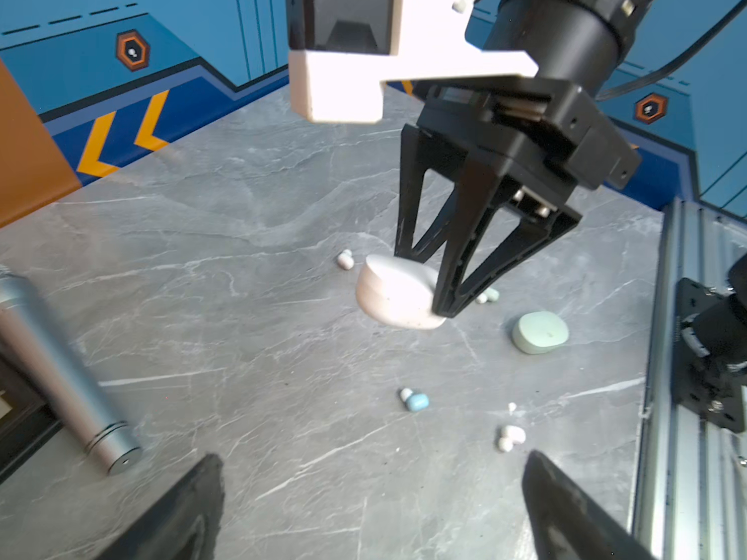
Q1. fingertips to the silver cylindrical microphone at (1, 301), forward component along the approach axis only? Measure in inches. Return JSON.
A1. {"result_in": 8.0}

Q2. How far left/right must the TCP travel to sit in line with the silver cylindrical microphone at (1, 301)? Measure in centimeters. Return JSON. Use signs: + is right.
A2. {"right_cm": -32.8}

